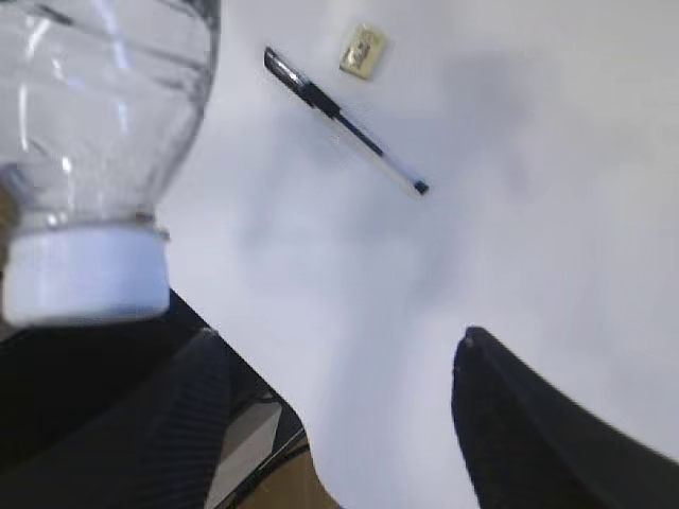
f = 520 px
### I need the actual distance from pixel <419, 209> to pixel <612, 152>, not the on-screen one.
[A] 21.2 cm
[B] 13.5 cm
[C] 8.6 cm
[D] 33.3 cm
[B] 13.5 cm

### Quick sanity check: pixel <599, 68> more than 90 cm out from the camera?
[A] Yes
[B] No
[B] No

### how about pixel <462, 101>, is it farther than 90 cm from the camera
[A] No
[B] Yes
[A] No

### the depth at pixel <250, 230>?
[A] 65.6 cm
[B] 37.0 cm
[C] 20.9 cm
[B] 37.0 cm

### Find the distance between pixel <612, 152> and the camera.
[A] 108.6 cm
[B] 62.2 cm
[C] 35.6 cm
[D] 20.4 cm
[C] 35.6 cm

